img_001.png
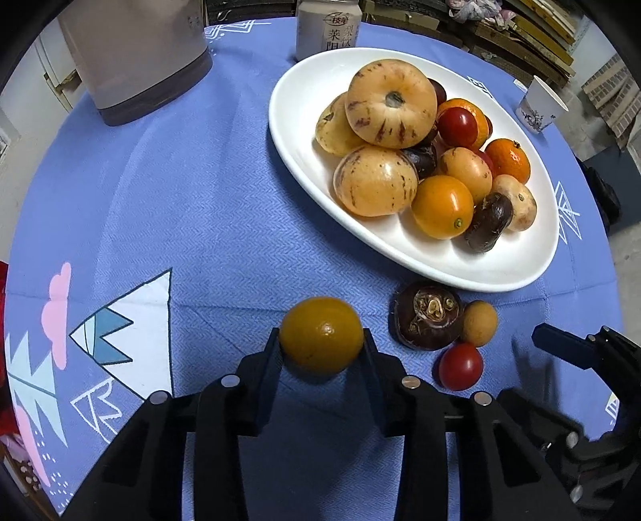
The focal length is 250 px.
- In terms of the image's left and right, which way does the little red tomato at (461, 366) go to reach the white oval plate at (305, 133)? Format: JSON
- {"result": "left"}
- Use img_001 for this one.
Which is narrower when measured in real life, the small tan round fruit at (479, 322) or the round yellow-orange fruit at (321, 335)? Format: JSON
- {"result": "small tan round fruit"}
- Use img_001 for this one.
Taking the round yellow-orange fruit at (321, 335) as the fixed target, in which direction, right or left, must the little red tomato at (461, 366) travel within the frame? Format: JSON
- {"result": "left"}
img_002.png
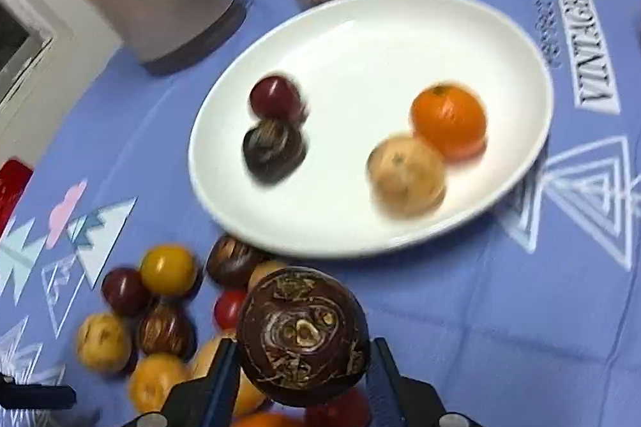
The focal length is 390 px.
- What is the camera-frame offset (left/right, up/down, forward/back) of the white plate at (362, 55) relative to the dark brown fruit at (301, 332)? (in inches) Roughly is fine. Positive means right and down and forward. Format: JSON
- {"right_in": 2, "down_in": -7, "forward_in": 7}
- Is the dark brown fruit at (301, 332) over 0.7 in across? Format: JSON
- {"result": true}
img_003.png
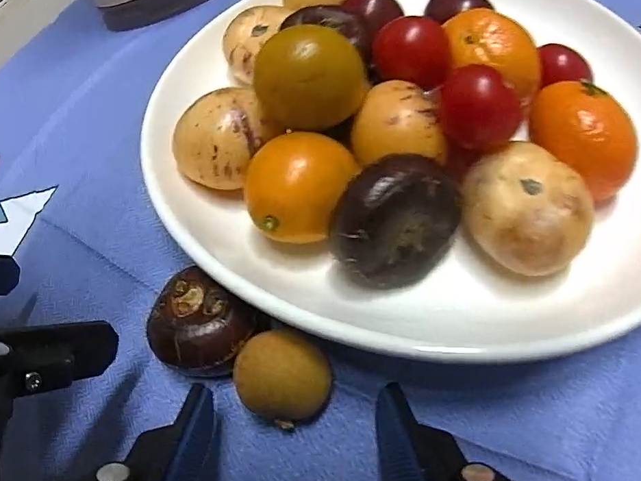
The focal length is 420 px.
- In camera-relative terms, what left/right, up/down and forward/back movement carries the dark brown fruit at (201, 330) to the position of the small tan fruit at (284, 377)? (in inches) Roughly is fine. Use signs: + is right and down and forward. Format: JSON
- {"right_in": 1, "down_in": 0, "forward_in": -1}
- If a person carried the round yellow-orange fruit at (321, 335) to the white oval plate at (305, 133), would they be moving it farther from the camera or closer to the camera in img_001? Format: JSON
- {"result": "farther"}
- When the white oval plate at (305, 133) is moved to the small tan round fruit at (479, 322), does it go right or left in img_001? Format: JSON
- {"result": "right"}
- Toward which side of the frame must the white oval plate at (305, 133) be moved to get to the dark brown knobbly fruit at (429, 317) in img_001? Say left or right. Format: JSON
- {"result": "right"}
